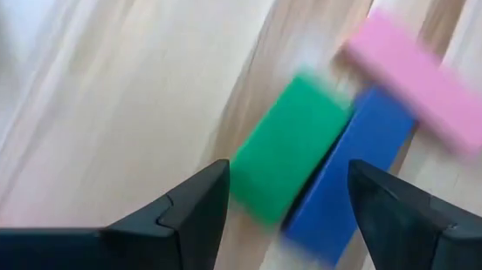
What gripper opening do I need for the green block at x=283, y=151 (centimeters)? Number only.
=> 2.8
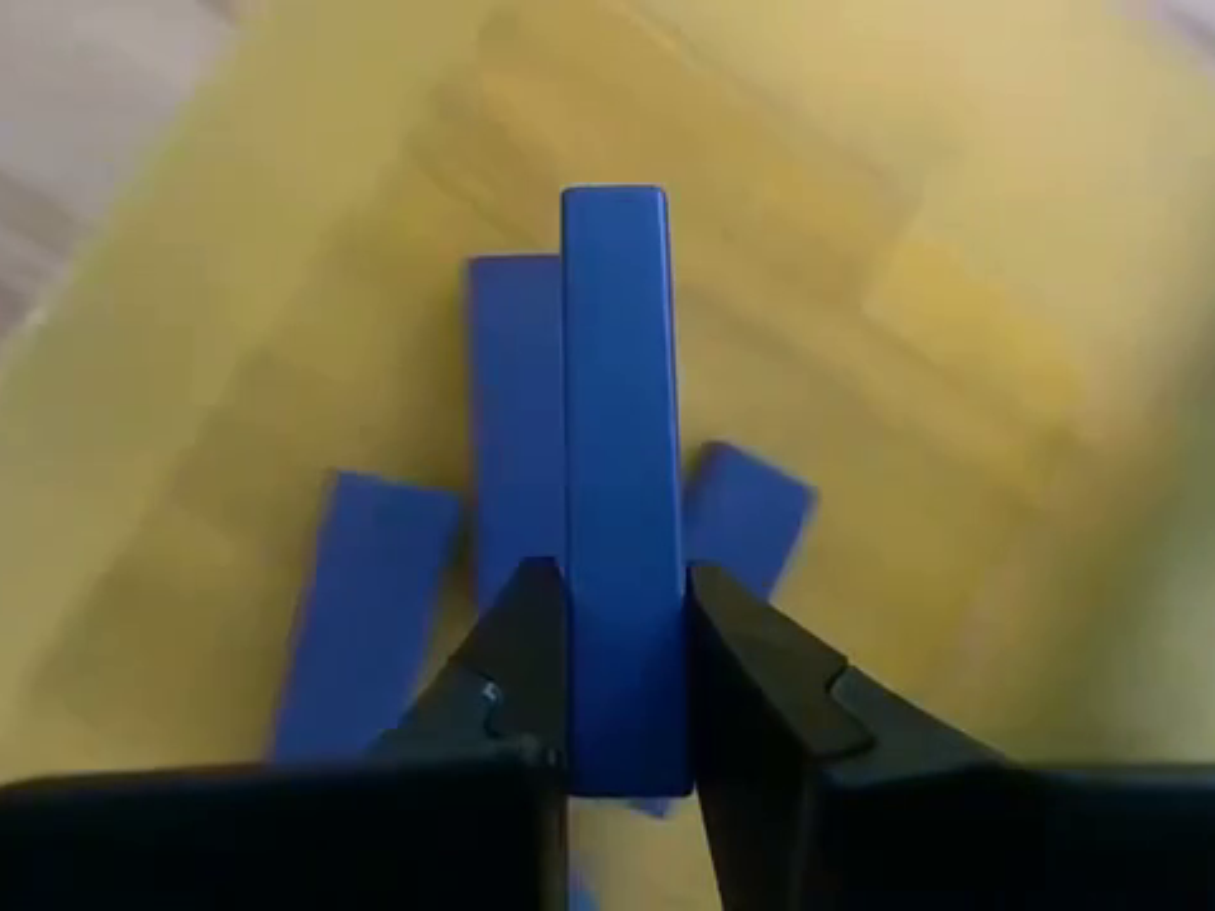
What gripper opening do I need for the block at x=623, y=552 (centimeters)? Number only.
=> 1.4
